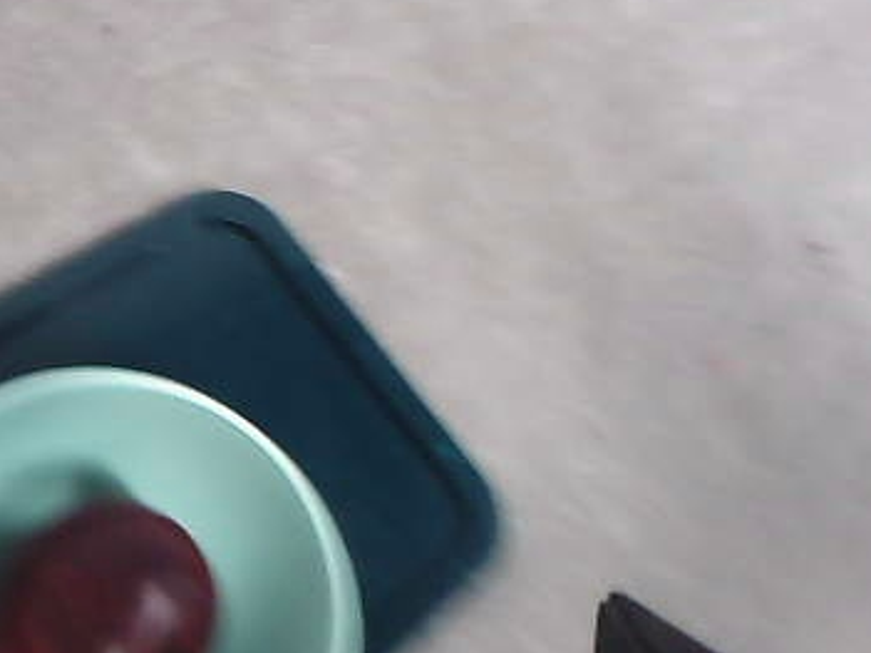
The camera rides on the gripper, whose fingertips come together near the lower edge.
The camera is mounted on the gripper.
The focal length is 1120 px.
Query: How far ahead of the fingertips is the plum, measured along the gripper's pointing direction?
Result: 14.0 centimeters
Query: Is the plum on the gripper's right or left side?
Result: left
